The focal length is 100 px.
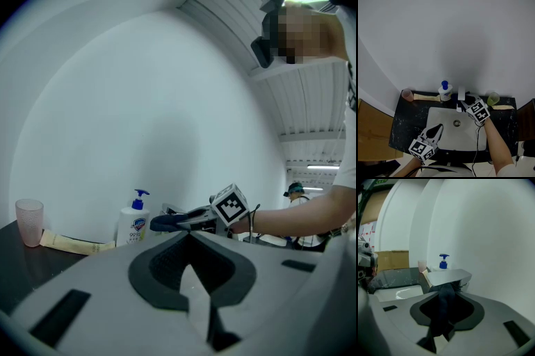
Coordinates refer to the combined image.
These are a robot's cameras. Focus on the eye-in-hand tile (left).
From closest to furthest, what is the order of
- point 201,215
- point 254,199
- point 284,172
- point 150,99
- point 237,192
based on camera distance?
point 237,192 → point 201,215 → point 150,99 → point 254,199 → point 284,172

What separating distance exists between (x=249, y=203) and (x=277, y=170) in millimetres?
1456

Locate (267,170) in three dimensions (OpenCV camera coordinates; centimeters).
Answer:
(116.4, -9.6, 108.8)

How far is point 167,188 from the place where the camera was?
0.40 meters

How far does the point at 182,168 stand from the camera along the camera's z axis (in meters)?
0.43

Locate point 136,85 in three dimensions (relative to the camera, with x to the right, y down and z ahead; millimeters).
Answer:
(-164, -352, 312)

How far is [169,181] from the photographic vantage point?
1.334 ft

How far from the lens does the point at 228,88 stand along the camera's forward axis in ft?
2.04

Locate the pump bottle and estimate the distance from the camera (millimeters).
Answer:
(132, 236), 255 millimeters

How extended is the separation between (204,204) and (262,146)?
1.11 metres

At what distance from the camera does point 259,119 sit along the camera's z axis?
0.96 m

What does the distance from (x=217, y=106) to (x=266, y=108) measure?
62.86 inches

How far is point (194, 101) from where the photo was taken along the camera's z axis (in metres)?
0.45

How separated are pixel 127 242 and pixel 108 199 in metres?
0.14

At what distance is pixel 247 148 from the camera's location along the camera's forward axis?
29.34 inches

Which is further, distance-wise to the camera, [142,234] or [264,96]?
[264,96]

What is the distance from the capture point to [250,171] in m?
0.78

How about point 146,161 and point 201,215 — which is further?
point 146,161
